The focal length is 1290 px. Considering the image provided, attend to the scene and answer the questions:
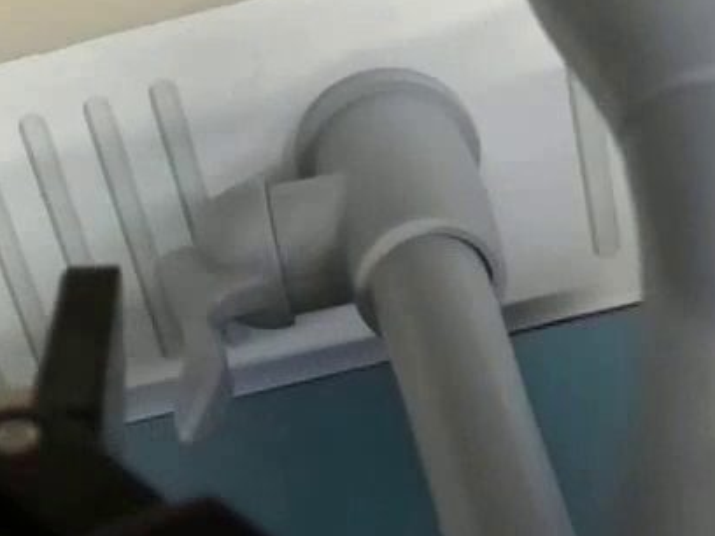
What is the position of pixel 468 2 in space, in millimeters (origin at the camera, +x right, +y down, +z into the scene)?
(29, -70, 336)

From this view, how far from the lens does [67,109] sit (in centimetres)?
33.6

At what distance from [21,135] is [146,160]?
34 mm

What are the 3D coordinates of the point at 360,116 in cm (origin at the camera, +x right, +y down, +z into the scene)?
(0.0, -3.9, 33.1)

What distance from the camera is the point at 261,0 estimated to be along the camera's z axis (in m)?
0.330

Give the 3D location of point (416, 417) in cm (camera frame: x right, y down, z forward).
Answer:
(1.0, 2.7, 24.2)

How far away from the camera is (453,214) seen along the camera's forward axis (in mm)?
289

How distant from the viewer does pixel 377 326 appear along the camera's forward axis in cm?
27.7

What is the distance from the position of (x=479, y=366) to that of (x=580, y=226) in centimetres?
13.5

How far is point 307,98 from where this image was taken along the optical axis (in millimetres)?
343

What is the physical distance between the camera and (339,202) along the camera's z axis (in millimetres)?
304

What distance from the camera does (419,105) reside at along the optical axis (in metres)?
0.334

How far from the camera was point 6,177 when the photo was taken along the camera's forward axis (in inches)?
13.47

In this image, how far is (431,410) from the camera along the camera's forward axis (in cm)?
24.0
